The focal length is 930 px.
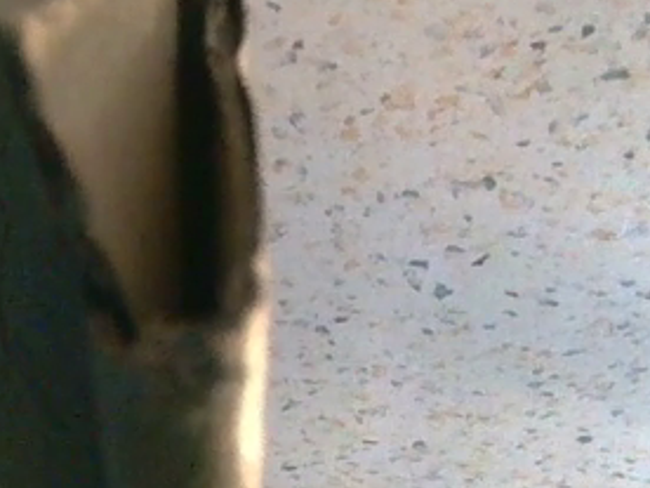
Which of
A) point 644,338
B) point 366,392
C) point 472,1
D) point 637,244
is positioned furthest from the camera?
point 366,392

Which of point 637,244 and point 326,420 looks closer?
point 637,244

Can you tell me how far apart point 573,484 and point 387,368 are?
0.247 ft

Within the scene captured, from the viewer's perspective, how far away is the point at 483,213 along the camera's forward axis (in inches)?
5.85

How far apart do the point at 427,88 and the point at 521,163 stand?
0.021 metres

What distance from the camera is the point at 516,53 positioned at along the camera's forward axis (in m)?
0.120

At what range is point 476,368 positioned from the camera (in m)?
0.192

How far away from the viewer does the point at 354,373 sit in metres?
0.197

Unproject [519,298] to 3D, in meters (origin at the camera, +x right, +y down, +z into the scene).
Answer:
(0.033, 0.009, 0.169)

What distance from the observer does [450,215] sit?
0.150m

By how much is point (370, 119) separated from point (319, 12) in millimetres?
21

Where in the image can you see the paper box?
(180,432)

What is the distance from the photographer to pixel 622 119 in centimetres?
12.9

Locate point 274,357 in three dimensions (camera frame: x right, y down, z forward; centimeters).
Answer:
(-1.1, 2.4, 19.4)

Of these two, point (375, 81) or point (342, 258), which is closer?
point (375, 81)

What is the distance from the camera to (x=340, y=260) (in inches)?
6.37

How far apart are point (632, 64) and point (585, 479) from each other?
14.4 cm

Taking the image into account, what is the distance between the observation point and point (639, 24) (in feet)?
0.378
